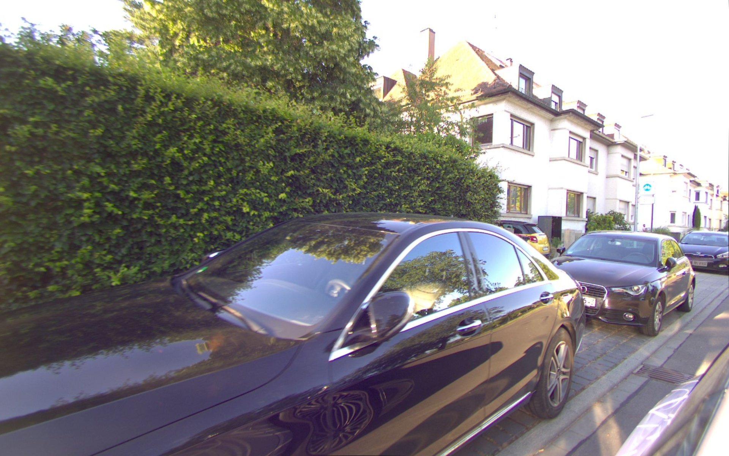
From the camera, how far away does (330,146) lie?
6.54m

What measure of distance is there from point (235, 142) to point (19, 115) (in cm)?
227

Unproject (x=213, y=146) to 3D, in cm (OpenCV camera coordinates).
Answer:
(-198, -100, 511)

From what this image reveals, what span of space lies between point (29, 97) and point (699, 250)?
1800 cm

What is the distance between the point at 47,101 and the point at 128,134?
0.77 m

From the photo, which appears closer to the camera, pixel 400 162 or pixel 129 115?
pixel 129 115

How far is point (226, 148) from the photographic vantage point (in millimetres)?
5206

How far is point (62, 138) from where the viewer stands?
13.4 feet

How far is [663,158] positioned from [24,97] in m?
52.2

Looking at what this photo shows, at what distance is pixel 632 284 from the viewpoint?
17.1 feet

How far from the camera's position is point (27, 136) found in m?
3.97

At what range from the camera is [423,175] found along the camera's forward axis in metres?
8.13

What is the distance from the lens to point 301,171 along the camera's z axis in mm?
6029

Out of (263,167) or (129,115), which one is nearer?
(129,115)

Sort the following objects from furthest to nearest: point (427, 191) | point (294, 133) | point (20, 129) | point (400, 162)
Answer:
point (427, 191) > point (400, 162) > point (294, 133) > point (20, 129)

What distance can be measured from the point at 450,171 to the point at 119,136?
21.3 ft

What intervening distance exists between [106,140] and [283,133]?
2293 mm

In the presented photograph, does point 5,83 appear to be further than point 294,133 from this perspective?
No

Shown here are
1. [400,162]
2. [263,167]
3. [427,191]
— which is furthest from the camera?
[427,191]

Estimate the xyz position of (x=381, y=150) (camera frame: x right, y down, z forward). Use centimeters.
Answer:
(44, -139, 744)

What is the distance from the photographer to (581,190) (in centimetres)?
2122

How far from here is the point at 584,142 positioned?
2140 cm

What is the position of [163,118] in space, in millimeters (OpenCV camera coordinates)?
(-2435, -1259, 4686)
